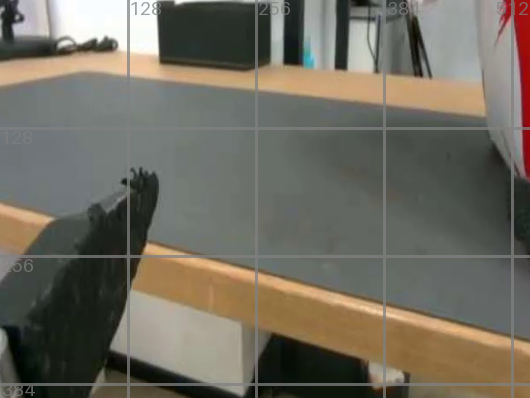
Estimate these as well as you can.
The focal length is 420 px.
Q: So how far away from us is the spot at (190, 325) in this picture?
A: Approx. 124.9 centimeters.
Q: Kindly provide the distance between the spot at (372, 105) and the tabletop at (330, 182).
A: Approx. 25.5 centimeters.
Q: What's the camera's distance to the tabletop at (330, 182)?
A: Approx. 34.4 centimeters.
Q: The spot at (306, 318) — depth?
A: Approx. 22.4 centimeters.
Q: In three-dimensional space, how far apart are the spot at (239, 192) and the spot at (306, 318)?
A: Approx. 12.5 centimeters.
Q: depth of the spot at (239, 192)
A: Approx. 33.0 centimeters.
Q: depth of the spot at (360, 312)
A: Approx. 20.9 centimeters.
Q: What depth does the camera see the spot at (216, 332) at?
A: Approx. 121.5 centimeters.
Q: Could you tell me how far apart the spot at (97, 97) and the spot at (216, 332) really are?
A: Approx. 72.7 centimeters.
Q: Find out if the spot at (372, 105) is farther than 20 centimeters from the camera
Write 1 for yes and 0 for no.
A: 1
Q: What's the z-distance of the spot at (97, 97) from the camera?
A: Approx. 61.1 centimeters.
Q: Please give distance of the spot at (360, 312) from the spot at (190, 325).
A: Approx. 109.7 centimeters.
